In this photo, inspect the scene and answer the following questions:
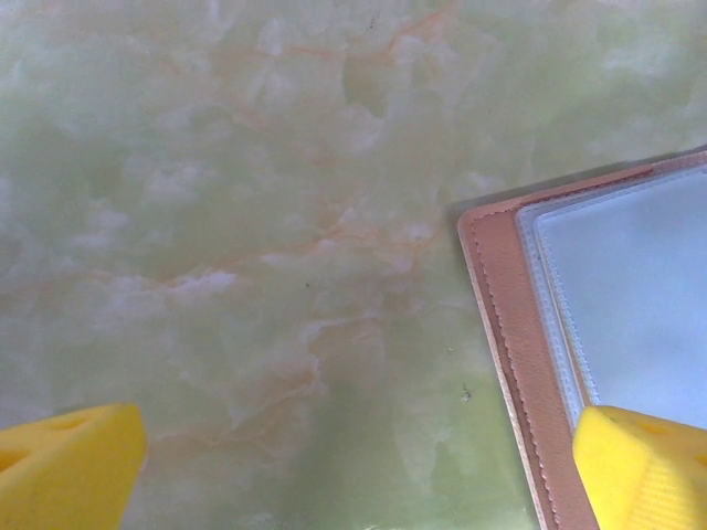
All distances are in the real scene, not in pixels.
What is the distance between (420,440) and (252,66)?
4.65 inches

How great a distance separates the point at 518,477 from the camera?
119 millimetres

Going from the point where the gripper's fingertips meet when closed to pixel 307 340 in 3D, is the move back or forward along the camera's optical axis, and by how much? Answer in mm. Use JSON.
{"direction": "forward", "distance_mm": 26}

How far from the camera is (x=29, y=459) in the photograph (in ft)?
0.215

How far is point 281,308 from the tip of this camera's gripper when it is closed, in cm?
3.8

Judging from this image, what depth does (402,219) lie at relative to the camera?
4.93 inches

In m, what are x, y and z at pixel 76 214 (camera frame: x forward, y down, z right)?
(0.123, -0.014, -0.079)

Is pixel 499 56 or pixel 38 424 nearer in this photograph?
pixel 38 424

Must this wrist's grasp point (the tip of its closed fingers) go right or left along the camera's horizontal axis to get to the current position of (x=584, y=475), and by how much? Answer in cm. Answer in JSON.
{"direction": "right", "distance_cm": 4.8}

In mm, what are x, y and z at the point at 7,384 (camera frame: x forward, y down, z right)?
(118, 33, -95)

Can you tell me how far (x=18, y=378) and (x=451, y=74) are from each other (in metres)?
0.151

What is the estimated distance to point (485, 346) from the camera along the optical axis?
123mm

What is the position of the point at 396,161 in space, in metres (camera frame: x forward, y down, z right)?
(0.127, -0.030, 0.012)

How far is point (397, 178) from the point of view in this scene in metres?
0.126

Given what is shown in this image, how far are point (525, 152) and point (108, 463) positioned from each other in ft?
0.424

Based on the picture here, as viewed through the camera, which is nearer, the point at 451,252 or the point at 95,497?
the point at 95,497

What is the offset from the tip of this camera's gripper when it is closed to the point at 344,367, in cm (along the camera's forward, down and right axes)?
(2.5, -0.1, -0.4)

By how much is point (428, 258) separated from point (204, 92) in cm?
8.2

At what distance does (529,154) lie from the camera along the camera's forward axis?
0.128 metres

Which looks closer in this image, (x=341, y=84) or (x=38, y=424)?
(x=38, y=424)

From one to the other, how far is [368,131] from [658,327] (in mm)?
98

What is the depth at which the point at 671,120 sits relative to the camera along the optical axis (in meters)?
0.130

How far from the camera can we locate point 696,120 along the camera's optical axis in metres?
0.131

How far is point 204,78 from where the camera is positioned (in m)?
0.128
